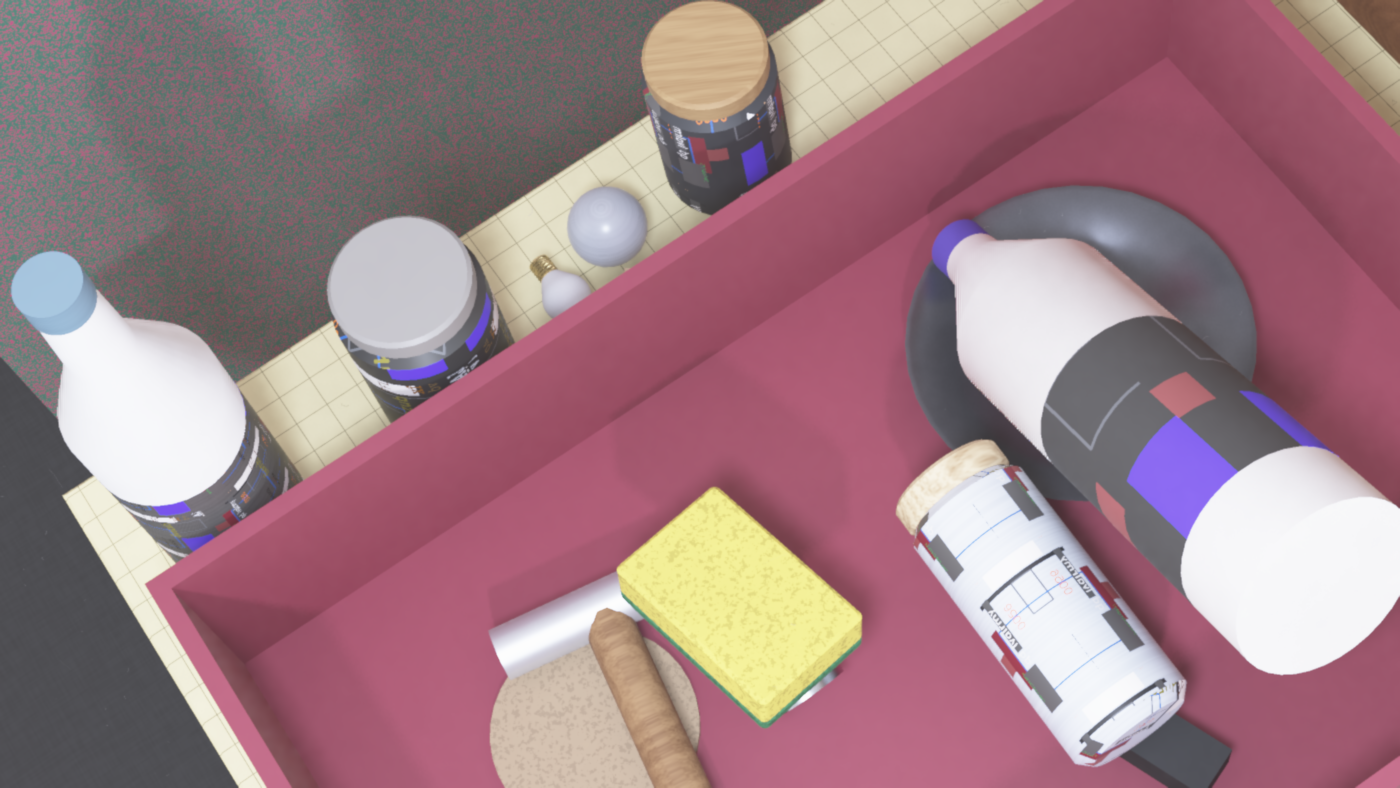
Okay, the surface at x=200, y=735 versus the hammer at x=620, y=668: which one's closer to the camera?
hammer at x=620, y=668
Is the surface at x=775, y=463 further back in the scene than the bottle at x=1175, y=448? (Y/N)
Y
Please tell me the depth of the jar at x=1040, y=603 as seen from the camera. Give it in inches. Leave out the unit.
43.6
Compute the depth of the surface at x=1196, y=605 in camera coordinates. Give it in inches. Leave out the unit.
40.8
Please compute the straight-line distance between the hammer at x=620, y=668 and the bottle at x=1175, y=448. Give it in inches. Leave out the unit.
11.8
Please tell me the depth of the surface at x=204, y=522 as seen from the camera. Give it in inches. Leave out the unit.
44.9
